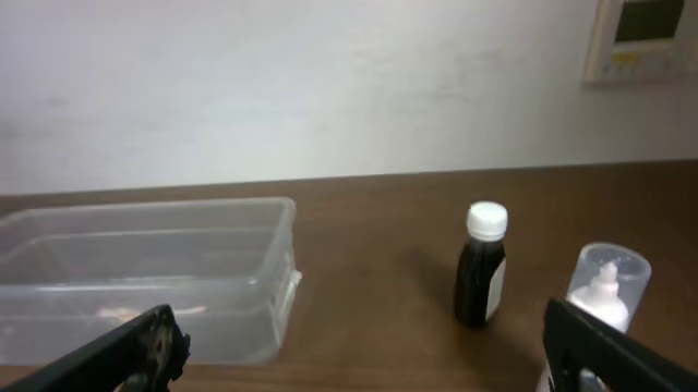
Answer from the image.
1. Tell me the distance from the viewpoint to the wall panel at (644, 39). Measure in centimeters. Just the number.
50.5
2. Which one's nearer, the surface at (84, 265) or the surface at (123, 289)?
surface at (123, 289)
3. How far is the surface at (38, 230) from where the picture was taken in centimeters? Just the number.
39.7
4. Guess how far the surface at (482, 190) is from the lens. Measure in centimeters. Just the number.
55.7
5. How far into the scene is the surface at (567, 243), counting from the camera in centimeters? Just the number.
42.0
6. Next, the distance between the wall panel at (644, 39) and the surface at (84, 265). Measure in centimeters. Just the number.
80.5
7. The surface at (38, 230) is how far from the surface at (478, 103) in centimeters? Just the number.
62.1
